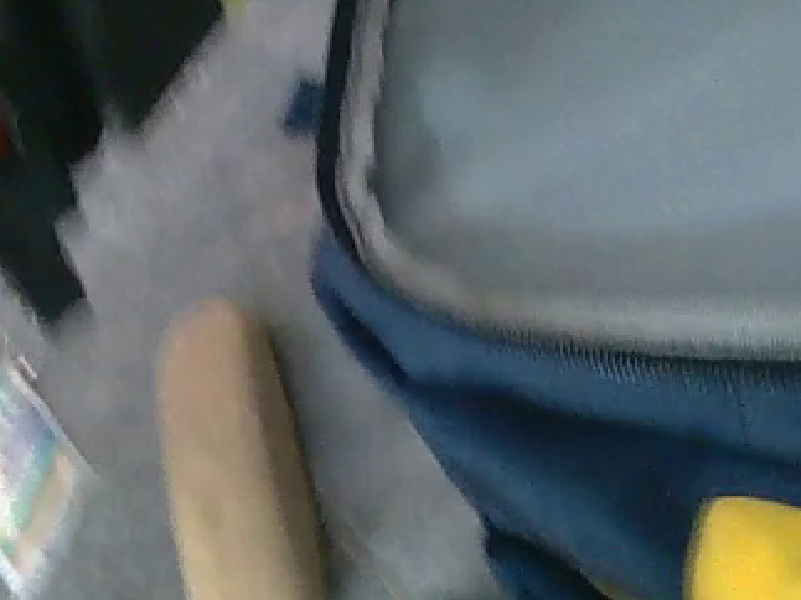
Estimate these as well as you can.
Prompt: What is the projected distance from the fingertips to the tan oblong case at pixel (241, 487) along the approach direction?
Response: Looks like 233 millimetres.

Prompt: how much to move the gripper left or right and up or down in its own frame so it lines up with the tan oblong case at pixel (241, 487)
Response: Go 35 millimetres left and 214 millimetres down.

